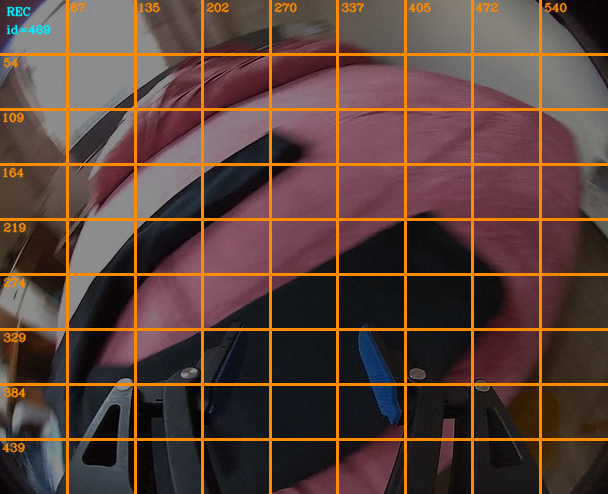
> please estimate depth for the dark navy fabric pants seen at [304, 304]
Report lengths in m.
0.218 metres
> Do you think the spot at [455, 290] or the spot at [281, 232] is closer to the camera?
The spot at [455, 290]
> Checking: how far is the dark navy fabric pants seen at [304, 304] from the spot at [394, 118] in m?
0.414 metres
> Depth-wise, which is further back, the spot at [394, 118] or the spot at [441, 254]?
The spot at [394, 118]
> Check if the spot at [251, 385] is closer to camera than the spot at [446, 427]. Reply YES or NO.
NO
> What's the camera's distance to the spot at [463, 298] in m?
0.173 metres
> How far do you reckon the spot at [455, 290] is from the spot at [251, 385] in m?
0.203 metres
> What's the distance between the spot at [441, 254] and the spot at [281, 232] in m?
0.185 metres
